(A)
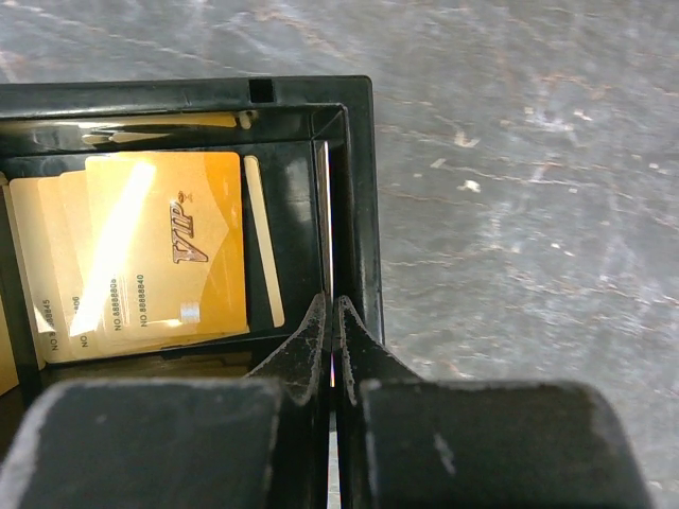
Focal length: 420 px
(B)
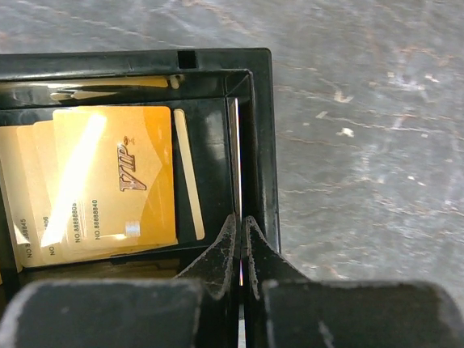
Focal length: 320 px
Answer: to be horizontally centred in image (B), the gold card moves right.
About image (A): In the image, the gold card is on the left.
